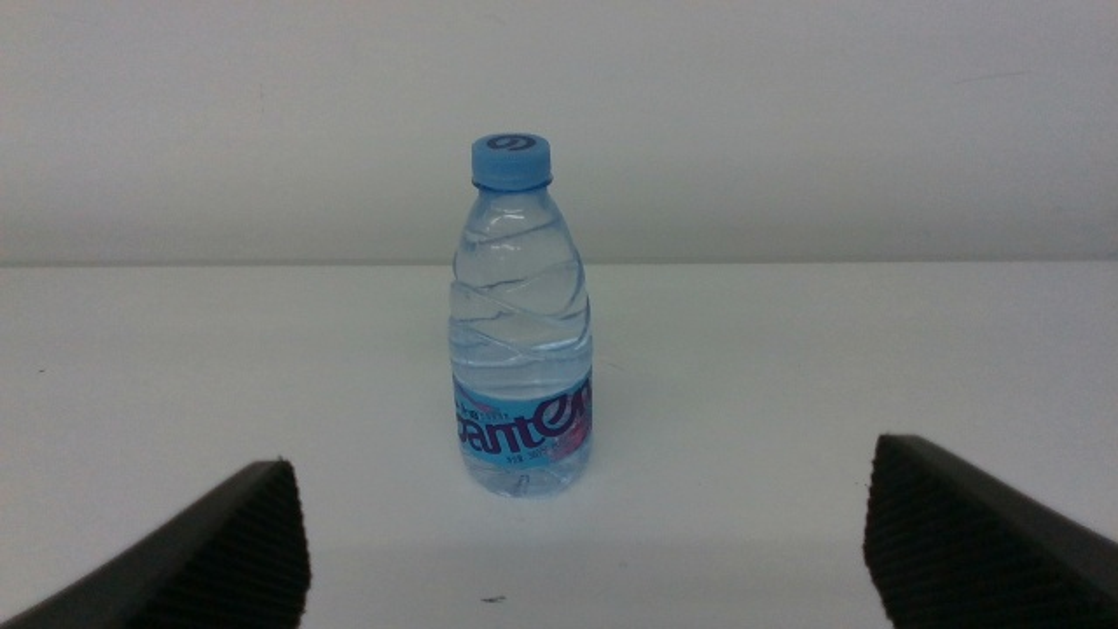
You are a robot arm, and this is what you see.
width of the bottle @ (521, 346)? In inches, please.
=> 2.3 in.
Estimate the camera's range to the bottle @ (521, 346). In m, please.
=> 0.318 m.
